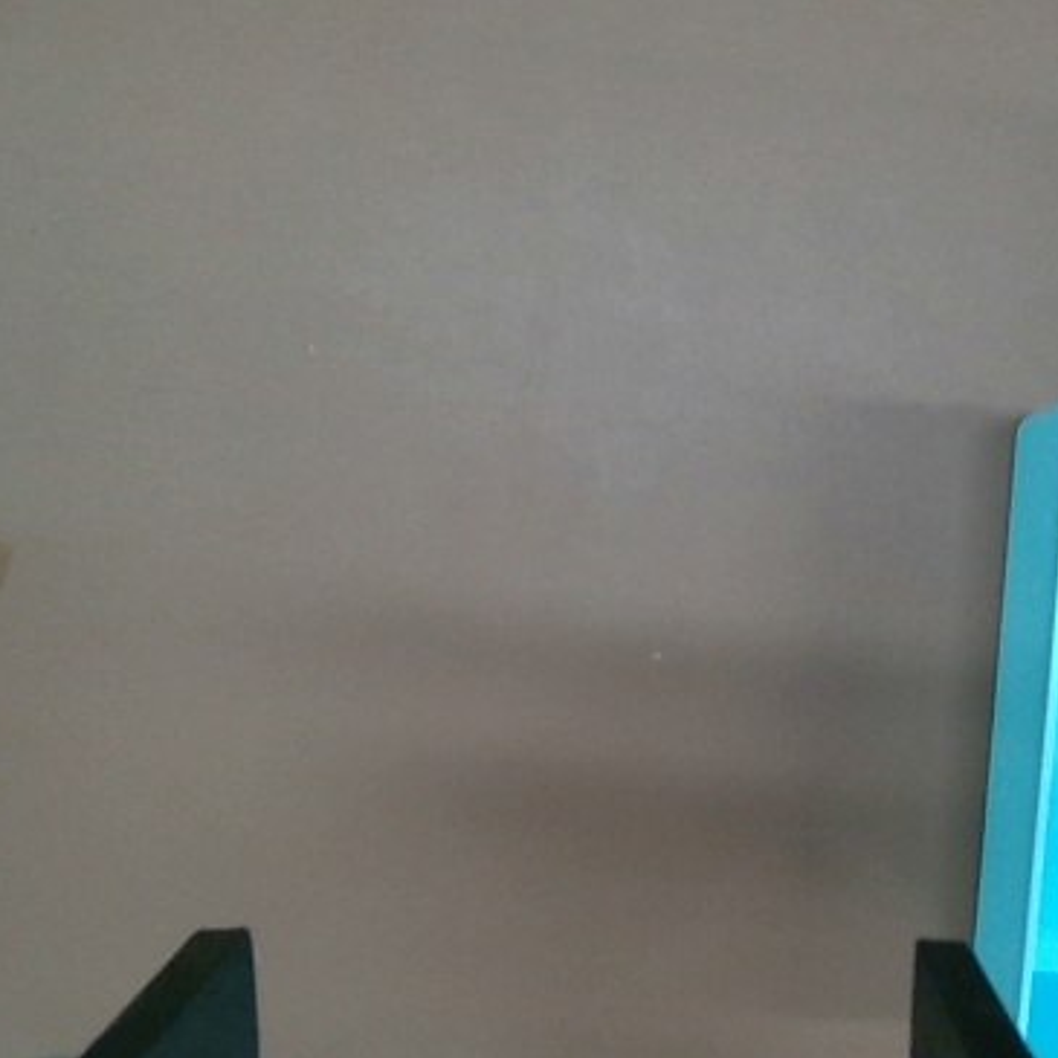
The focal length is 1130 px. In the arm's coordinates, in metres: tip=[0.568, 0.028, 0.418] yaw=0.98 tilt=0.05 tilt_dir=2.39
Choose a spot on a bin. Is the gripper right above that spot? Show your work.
Bin: at (1024, 729)
Spot straight below the gripper: (634, 617)
Offset right in the image ~ 0.182 m
Offset up in the image ~ -0.049 m
Image right, in the arm's axes = (cos(yaw), sin(yaw)) = (cos(0.98), sin(0.98)) = (0.557, 0.830)
Image up, in the arm's axes = (-sin(yaw), cos(yaw)) = (-0.830, 0.557)
Move = offset right * image right + offset up * image up = 0.182 * (0.557, 0.830) + (-0.049) * (-0.830, 0.557) = (0.142, 0.124) m
New position = tip + move = (0.568, 0.028) + (0.142, 0.124) = (0.710, 0.152) m
Length of the move = sqrt(0.142**2 + 0.124**2) = 0.189 m
Lined up (within 0.02 m)? 0.189 >= 0.02, so no
